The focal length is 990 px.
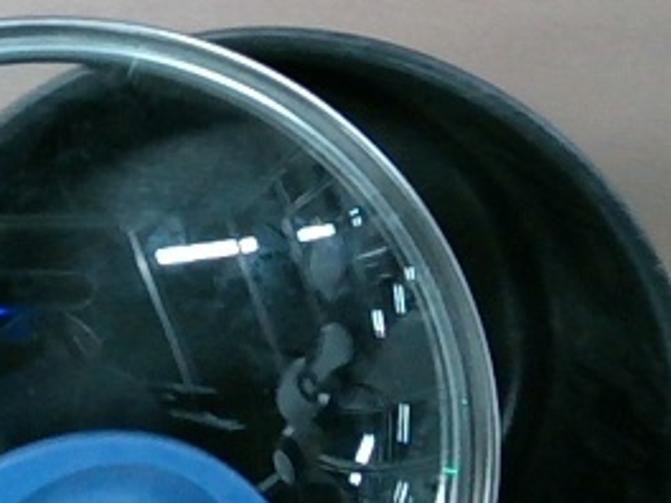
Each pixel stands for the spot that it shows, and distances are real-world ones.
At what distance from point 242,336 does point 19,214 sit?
2.04 inches

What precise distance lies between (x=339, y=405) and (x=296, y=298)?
0.024 m

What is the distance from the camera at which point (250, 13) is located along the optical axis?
0.854ft

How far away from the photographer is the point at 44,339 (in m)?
0.195

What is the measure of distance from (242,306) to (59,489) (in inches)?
2.65

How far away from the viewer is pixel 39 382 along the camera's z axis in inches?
7.59

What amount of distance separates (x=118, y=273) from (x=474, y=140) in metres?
0.087

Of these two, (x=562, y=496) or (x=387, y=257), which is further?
(x=562, y=496)

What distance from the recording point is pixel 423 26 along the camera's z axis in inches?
10.56

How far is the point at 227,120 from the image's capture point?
198 millimetres

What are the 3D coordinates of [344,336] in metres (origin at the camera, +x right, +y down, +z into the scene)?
(0.001, 0.017, 0.209)

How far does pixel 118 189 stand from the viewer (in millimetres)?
197

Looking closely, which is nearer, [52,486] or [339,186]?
[52,486]

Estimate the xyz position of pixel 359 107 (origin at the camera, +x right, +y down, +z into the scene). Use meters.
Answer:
(0.005, -0.034, 0.231)

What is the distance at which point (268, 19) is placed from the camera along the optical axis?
26.1cm

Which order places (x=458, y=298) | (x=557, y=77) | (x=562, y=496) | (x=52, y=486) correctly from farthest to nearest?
(x=557, y=77), (x=562, y=496), (x=458, y=298), (x=52, y=486)

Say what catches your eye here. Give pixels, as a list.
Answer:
- fragile glass lid [3,323]

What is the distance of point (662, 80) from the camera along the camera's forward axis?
0.281 m
